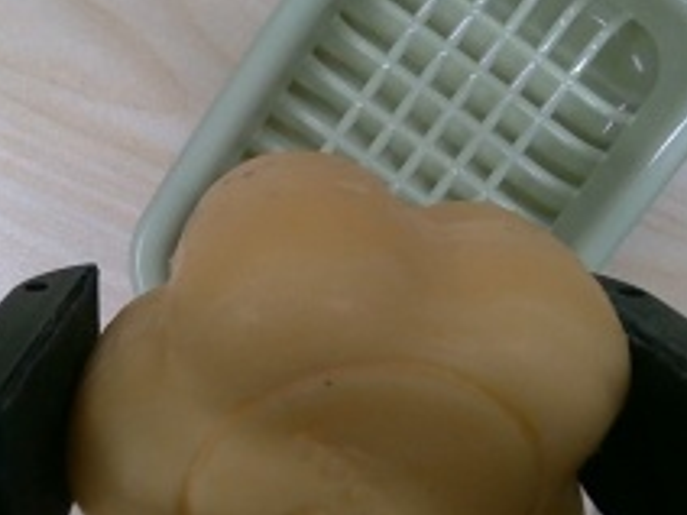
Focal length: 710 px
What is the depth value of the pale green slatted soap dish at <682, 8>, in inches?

Maybe 5.8 in.

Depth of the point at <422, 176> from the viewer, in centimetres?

Roughly 16.9 cm.

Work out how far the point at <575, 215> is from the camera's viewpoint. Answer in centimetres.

The depth is 16.4 cm.

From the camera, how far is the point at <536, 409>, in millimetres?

I'd estimate 74 mm.

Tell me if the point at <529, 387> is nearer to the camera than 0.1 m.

yes

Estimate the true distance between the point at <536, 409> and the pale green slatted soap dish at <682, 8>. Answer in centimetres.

Looks like 10.7 cm.

